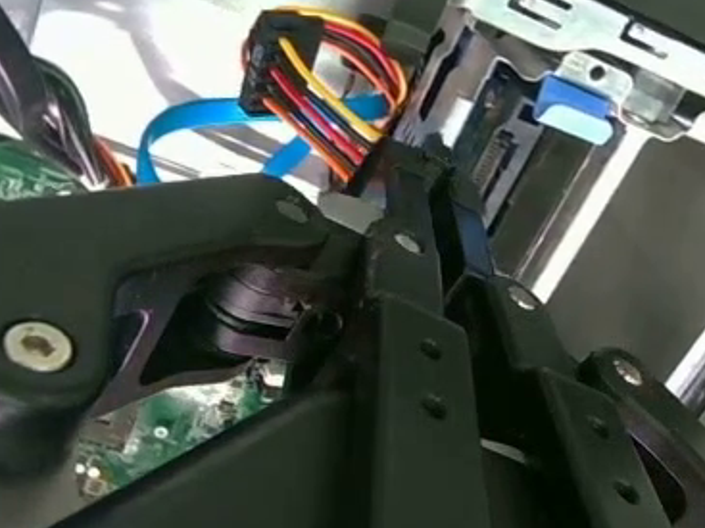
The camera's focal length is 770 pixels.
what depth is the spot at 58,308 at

Looking through the camera, the spot at 58,308 is about 7 cm away.

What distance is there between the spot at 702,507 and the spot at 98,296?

The spot at 702,507 and the spot at 98,296 are 8 cm apart.

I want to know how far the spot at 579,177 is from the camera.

The spot at 579,177 sits 18 cm from the camera.

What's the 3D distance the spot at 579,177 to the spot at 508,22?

distance from the spot at 579,177 to the spot at 508,22 is roughly 5 cm

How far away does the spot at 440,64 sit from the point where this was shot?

The distance between the lens and the spot at 440,64 is 21 cm.

